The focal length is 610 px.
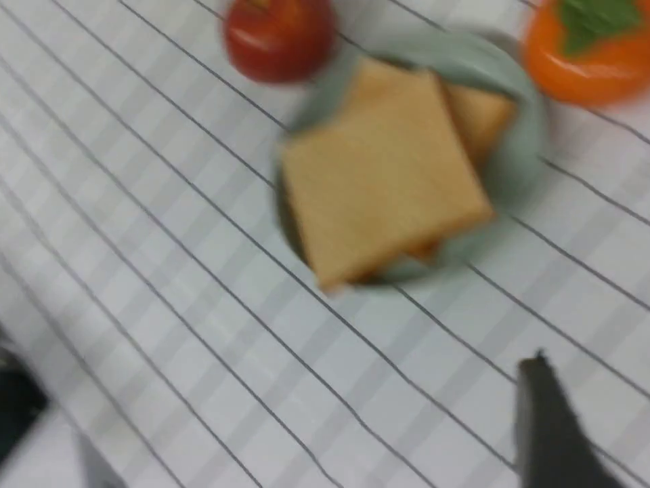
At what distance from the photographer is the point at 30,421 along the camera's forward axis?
49.2 centimetres

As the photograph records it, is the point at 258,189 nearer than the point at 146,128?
Yes

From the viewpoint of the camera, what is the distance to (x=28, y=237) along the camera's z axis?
0.593m

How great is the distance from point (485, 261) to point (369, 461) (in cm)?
14.8

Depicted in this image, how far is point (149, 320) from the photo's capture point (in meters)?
0.500

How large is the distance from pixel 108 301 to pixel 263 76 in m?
0.232

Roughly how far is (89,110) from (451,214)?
1.286 feet

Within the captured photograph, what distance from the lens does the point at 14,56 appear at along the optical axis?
0.675 metres

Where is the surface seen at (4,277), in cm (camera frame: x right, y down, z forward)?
(-29.4, 3.1, 59.6)

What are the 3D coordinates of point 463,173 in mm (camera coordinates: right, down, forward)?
(82, -42, 360)

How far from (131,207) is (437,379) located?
1.005 ft

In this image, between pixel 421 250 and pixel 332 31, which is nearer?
pixel 421 250

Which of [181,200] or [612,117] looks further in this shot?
[181,200]

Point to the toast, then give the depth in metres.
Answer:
(382, 170), 0.388 metres

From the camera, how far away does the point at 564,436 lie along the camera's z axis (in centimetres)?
8.4

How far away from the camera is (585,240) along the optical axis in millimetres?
355

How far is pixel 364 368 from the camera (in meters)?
0.405

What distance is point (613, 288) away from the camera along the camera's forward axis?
34.3cm
